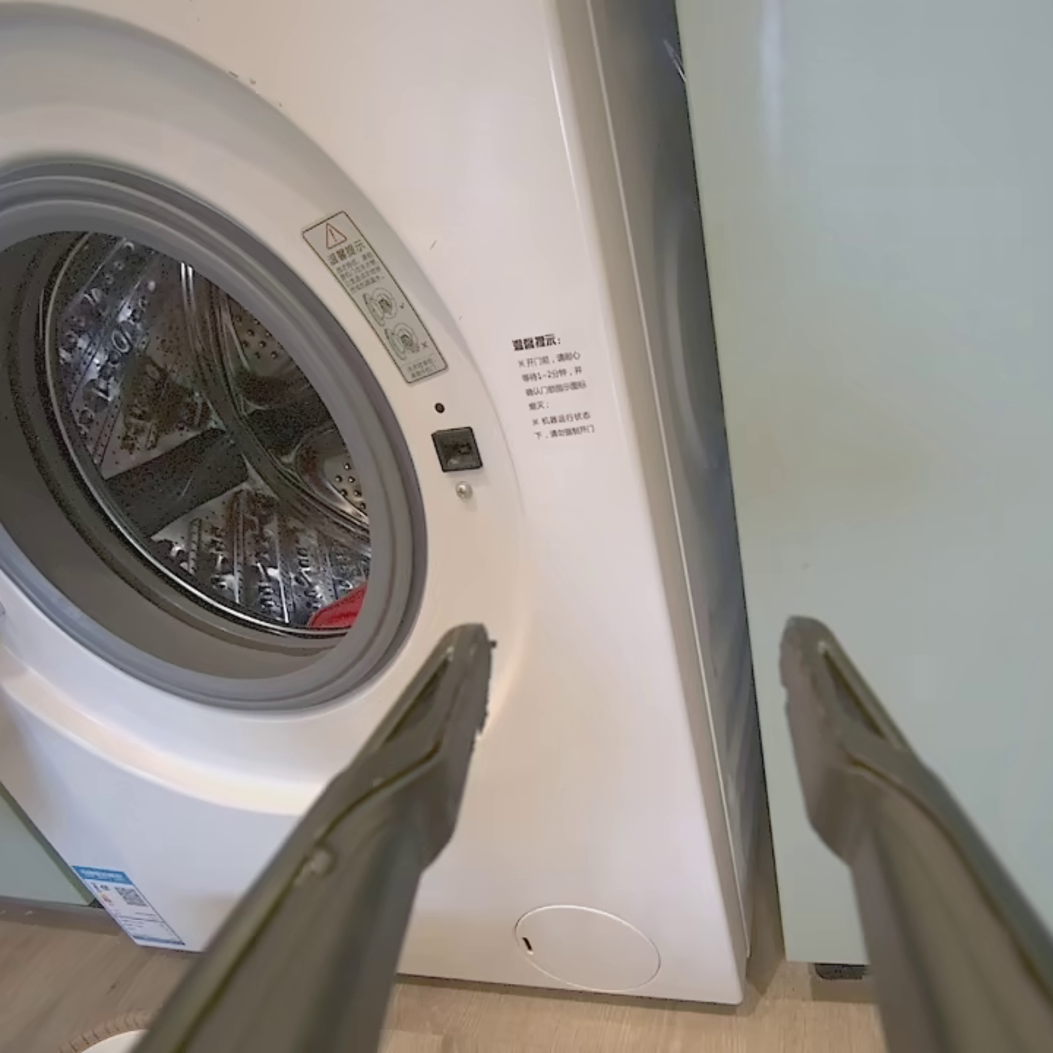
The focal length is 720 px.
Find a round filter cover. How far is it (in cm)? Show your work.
Position in the image: (587, 946)
Endpoints: (520, 942), (658, 955)
Span in the image = sqrt((658 - 520)**2 + (955 - 942)**2) = 139 px
True span ~ 10.6 cm
Distance from the camera = focal length * true span / span in the image = 720 * 10.6 / 139 = 54.9 cm
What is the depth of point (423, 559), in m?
0.409
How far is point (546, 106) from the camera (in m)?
0.268
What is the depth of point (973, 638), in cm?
35.4
